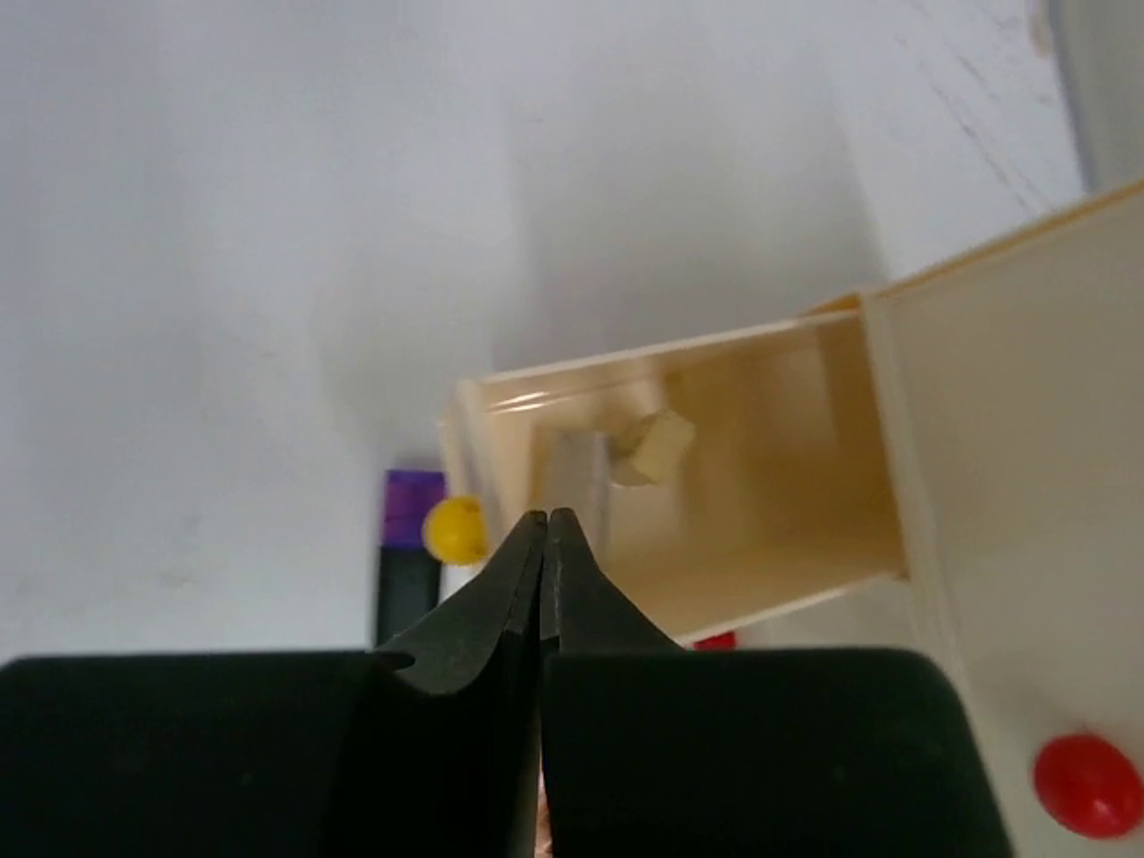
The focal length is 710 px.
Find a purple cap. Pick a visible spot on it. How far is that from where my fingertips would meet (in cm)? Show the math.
Where the fingertips would meet: at (550, 525), depth ≈ 14.9 cm
Purple cap: at (415, 492), depth ≈ 29.1 cm
Forward = object depth − fingertip depth = 29.1 − 14.9 = 14.2 cm
Right of the fingertips ≈ -6.1 cm
Down from the fingertips ≈ 0.5 cm
Straight-line distance = √(forward² + right² + down²) = √(14.2² + (-6.1)² + 0.5²) = 15.5 cm
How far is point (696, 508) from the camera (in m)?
0.25
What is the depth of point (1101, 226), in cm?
12.5
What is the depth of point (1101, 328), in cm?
12.8
